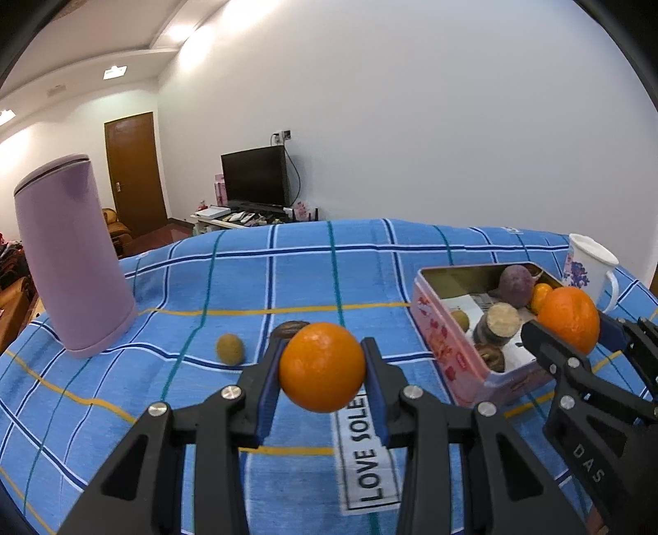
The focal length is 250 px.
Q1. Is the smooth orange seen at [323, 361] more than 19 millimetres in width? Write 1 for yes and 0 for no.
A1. 1

